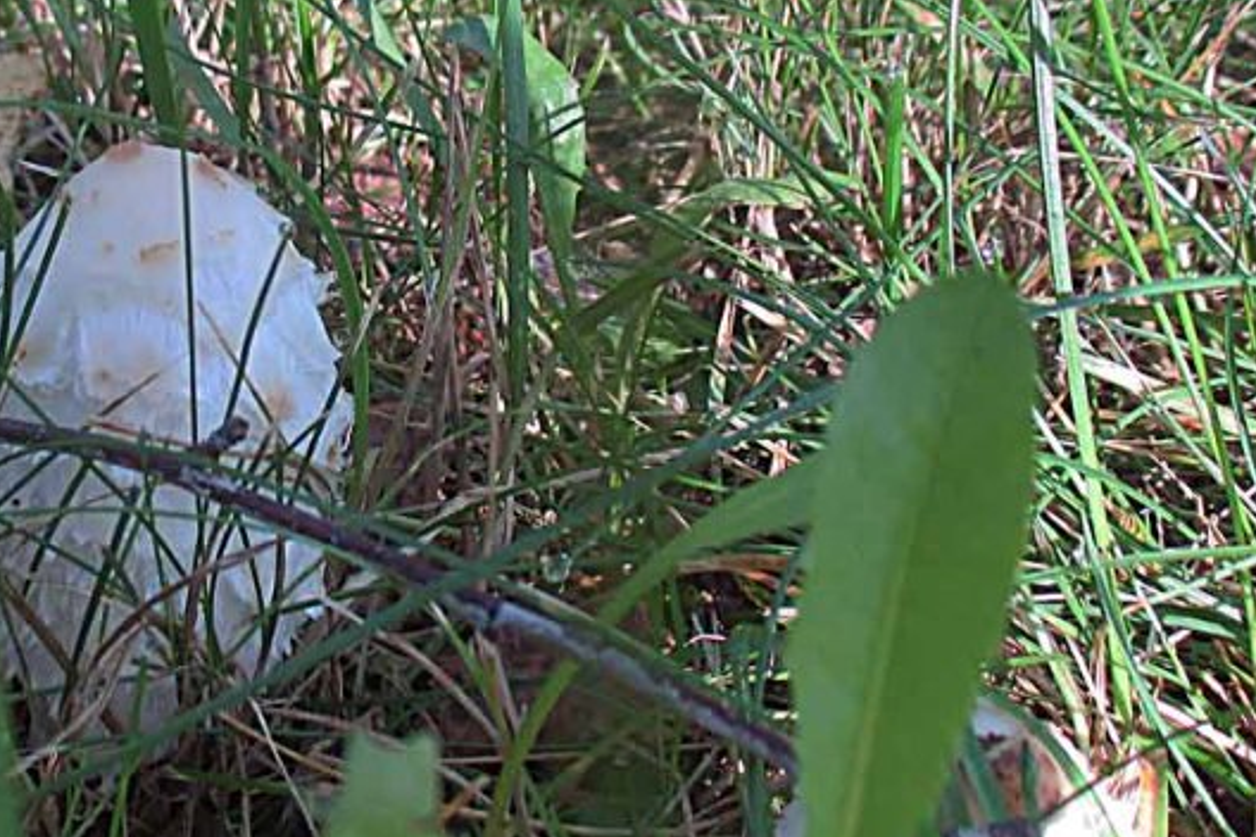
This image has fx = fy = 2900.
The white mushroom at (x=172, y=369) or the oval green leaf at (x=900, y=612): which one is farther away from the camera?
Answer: The white mushroom.
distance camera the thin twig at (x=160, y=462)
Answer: 14 inches.
